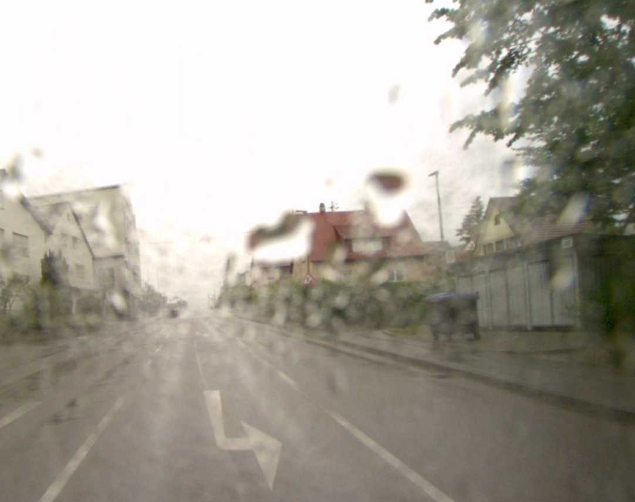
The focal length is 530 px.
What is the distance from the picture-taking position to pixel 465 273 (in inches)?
743

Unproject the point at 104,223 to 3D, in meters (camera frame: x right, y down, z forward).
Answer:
(-25.73, -3.40, 60.45)

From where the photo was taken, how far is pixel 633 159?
946 cm

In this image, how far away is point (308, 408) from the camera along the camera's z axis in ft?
26.5

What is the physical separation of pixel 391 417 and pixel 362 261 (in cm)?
4236

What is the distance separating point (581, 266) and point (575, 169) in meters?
4.06

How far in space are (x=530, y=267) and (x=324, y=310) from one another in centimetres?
1368

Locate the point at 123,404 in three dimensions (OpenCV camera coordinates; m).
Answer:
(-3.28, 2.56, 8.30)

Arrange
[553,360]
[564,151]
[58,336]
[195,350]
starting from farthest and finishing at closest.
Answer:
[58,336], [195,350], [553,360], [564,151]

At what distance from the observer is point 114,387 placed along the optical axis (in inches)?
403

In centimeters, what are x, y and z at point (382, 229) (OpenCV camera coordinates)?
(509, -173, 5184)

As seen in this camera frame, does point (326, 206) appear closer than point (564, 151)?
No

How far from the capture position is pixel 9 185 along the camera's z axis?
1246 inches

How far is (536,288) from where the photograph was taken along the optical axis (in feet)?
50.9

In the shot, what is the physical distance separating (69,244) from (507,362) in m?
44.9

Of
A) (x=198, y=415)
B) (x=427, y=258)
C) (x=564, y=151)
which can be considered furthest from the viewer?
(x=427, y=258)

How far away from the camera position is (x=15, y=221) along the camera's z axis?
3197 centimetres

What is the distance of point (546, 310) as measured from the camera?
1518 centimetres

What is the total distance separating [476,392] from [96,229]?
59.0 metres

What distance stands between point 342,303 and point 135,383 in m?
17.5

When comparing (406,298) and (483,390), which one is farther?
(406,298)

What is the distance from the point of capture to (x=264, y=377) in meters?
11.0

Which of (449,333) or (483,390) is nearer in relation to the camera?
(483,390)
